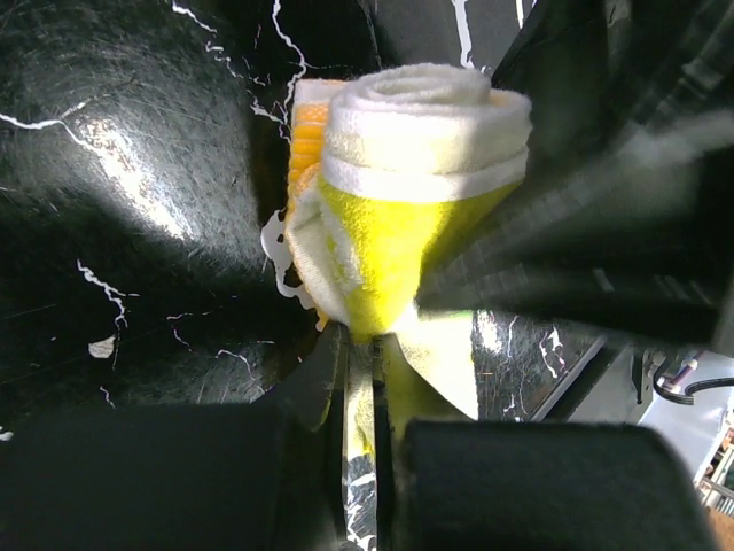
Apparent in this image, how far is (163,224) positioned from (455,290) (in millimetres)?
78

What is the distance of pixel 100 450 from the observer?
0.03 meters

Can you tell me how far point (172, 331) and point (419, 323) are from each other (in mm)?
70

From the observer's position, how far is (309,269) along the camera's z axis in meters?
0.13

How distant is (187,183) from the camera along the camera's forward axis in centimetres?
11.7

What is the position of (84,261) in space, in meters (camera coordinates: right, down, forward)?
(-0.068, -0.004, 0.107)

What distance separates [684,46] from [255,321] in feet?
0.40

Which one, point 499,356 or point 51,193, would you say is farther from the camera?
point 499,356

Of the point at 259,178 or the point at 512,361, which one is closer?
the point at 259,178

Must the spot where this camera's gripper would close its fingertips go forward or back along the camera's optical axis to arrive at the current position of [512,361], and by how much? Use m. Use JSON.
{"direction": "forward", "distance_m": 0.100}

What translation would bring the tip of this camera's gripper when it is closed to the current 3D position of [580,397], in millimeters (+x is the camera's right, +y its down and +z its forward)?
(159, 68, 179)

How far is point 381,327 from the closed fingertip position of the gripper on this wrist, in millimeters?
25

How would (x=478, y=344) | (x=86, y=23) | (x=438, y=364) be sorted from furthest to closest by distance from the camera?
(x=478, y=344) → (x=438, y=364) → (x=86, y=23)

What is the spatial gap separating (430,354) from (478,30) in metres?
0.12

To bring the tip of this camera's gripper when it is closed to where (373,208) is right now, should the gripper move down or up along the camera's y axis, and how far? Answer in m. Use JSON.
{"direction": "up", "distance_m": 0.036}

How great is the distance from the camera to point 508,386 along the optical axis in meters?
0.25

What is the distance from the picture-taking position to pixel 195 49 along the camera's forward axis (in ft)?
0.36

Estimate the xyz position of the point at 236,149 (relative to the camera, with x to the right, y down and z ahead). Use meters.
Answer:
(-0.036, -0.036, 0.123)

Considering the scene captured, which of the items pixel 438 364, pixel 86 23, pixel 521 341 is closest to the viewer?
pixel 86 23

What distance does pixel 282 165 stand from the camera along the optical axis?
133 millimetres

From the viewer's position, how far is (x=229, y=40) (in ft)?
0.38

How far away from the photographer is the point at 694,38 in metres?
0.06

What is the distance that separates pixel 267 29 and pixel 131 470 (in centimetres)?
12.0

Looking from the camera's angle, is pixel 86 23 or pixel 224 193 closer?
pixel 86 23

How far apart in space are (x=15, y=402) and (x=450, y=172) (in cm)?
11.7

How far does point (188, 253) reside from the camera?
4.80 inches

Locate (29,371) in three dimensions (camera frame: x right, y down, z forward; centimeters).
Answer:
(-8.1, 2.2, 10.5)
